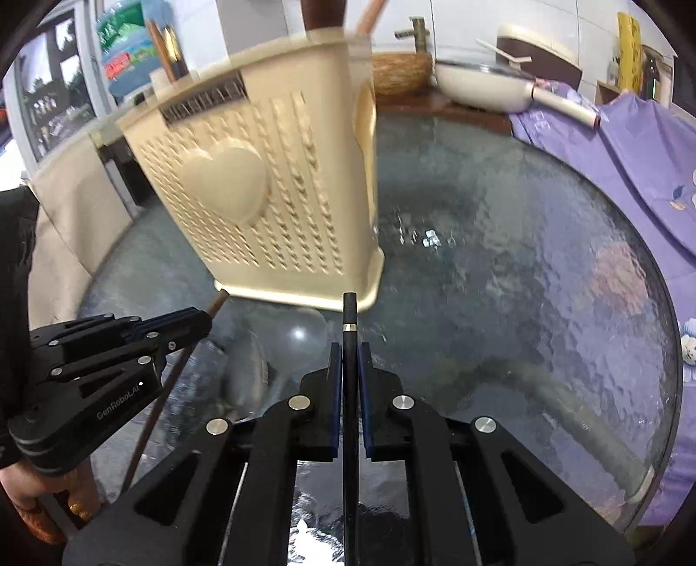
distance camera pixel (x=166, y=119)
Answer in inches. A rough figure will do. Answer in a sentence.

From the viewpoint of this photo, pixel (x=166, y=119) is 4 inches away.

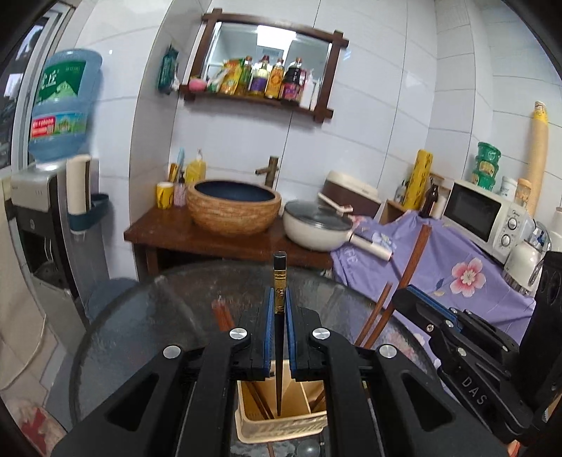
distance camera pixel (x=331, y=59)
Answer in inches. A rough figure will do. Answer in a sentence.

From the viewpoint of this photo, pixel (x=331, y=59) is 32 inches away.

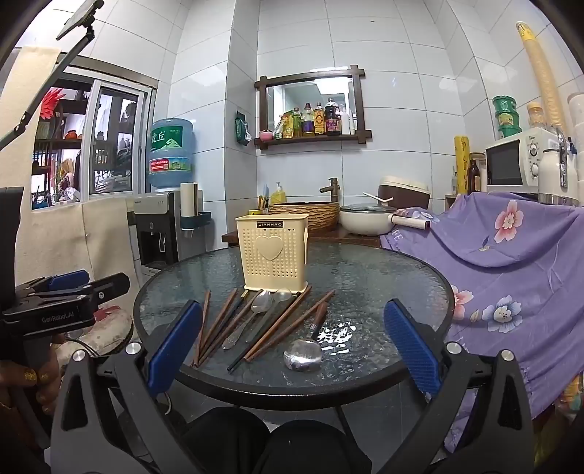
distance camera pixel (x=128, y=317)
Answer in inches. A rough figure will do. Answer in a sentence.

From the viewpoint of this photo, pixel (x=128, y=317) is 20 inches away.

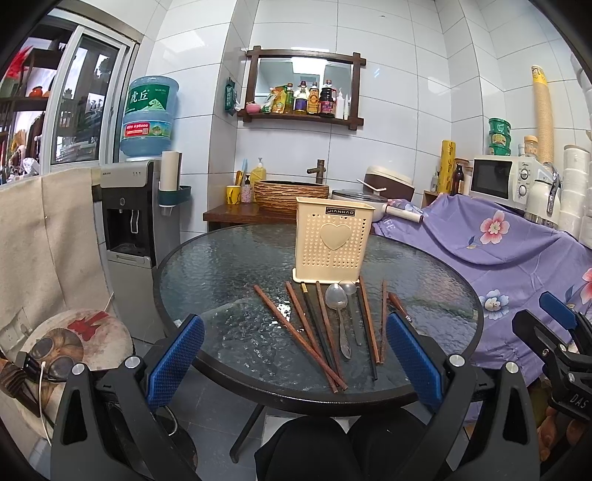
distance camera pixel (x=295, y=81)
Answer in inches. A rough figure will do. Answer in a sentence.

From the viewpoint of this photo, pixel (x=295, y=81) is 46 inches away.

